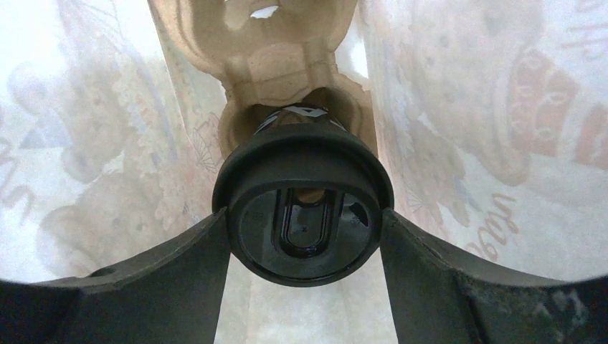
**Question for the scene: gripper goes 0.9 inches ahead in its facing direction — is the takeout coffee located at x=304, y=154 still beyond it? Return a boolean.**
false

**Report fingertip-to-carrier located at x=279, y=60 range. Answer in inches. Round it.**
roughly 4 inches

